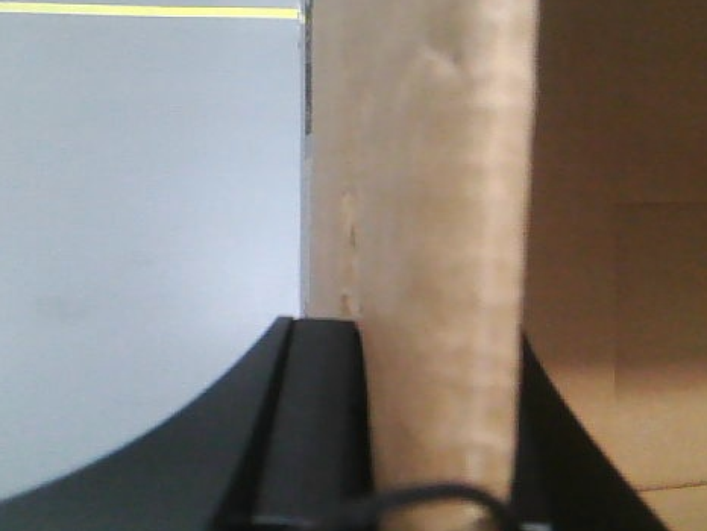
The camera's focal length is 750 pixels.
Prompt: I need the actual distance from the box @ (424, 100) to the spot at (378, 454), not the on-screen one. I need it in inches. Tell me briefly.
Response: Looks like 1.6 inches.

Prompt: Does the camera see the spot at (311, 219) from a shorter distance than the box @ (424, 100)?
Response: no

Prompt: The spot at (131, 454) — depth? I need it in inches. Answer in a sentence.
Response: It's 3.0 inches away.

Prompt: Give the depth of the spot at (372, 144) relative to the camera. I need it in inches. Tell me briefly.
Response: Roughly 4.1 inches.

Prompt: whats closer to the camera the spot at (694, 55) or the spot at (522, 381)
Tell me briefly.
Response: The spot at (522, 381).

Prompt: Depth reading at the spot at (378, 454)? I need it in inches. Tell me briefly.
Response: About 3.4 inches from the camera.

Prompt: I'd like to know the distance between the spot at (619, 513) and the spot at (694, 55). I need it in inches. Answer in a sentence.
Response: My estimate is 15.4 inches.

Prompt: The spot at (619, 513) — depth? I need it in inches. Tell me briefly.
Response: 2.8 inches or so.

